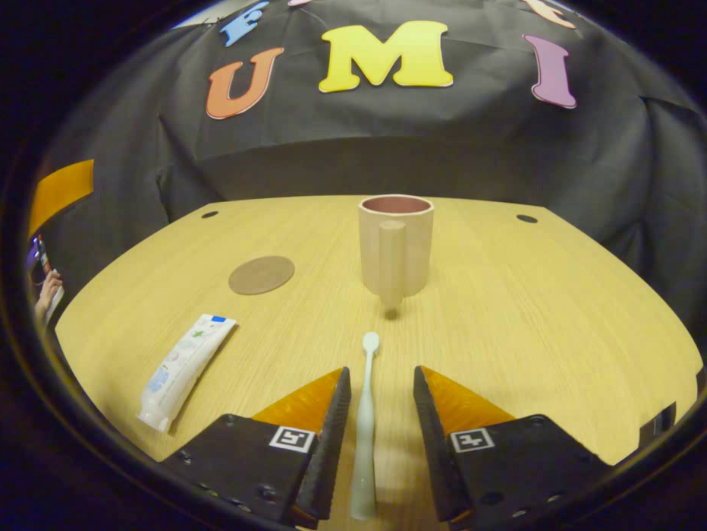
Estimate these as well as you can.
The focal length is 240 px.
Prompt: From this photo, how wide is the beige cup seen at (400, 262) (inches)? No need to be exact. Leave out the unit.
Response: 3

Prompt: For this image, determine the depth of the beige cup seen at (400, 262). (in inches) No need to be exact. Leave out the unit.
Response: 8

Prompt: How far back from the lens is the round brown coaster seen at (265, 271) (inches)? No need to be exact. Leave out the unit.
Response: 12

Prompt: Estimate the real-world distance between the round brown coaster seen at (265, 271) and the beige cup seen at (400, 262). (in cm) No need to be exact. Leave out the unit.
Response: 20

